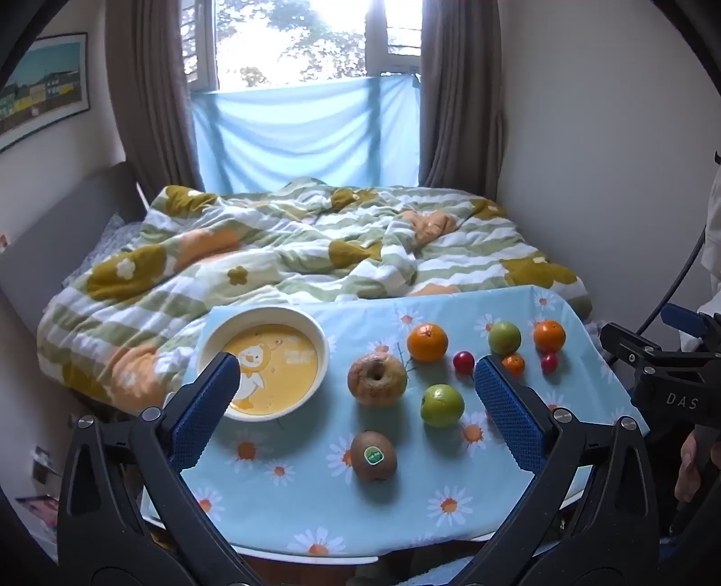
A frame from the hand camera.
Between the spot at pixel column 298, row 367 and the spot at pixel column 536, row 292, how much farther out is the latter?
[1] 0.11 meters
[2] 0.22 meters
1
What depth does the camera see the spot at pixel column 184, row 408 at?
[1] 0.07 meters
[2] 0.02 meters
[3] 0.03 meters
1
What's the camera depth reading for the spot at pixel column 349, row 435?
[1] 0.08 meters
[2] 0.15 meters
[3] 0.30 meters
3
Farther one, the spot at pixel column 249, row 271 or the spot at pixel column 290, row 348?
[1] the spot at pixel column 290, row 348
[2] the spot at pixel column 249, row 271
2
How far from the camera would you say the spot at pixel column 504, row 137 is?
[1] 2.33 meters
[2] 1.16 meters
2
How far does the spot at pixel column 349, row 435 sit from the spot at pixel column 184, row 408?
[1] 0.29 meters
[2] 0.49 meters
1
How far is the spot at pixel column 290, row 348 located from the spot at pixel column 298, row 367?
0.04 meters
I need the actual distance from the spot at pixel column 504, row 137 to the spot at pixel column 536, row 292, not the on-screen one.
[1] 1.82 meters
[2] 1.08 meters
2
